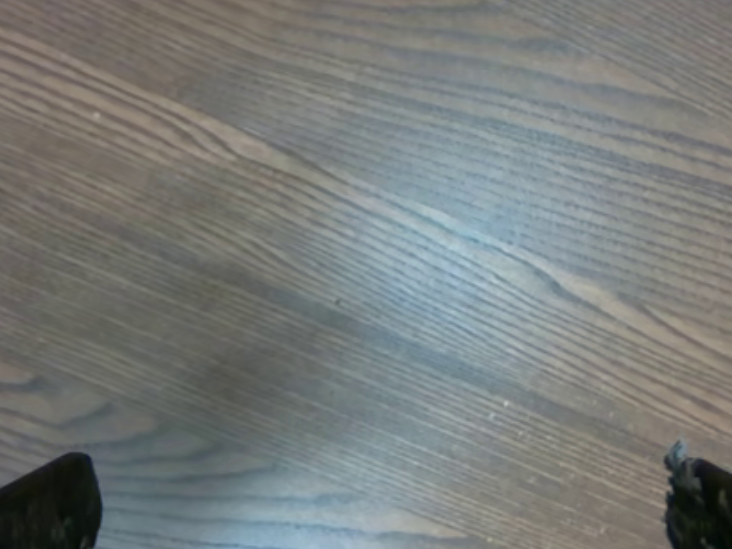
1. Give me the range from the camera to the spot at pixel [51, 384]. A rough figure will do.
31 cm
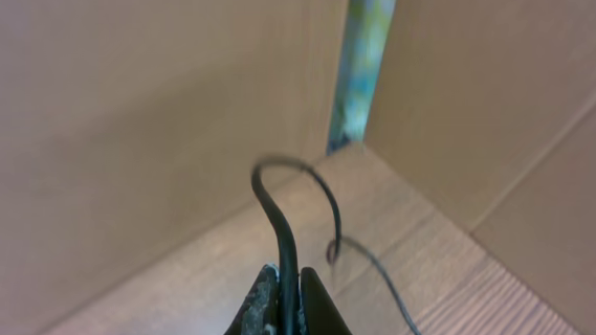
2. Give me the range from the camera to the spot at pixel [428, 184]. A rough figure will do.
49 cm
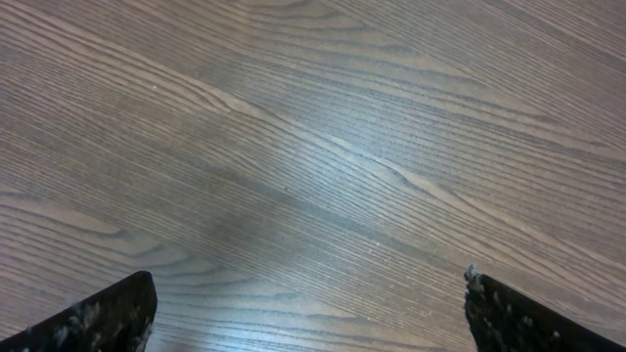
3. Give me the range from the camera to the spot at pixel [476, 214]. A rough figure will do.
35 cm
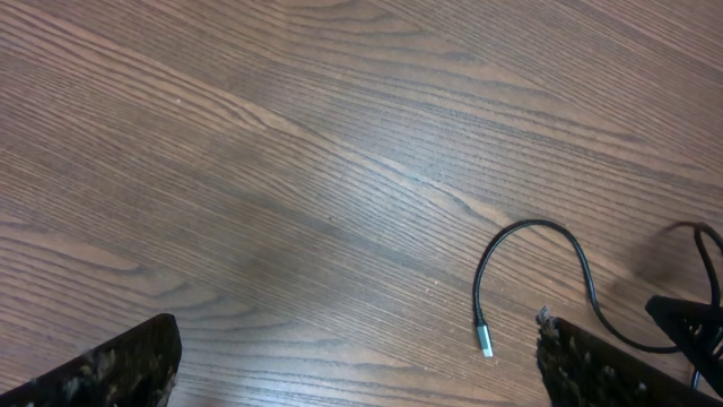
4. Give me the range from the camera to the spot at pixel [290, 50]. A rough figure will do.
32 cm
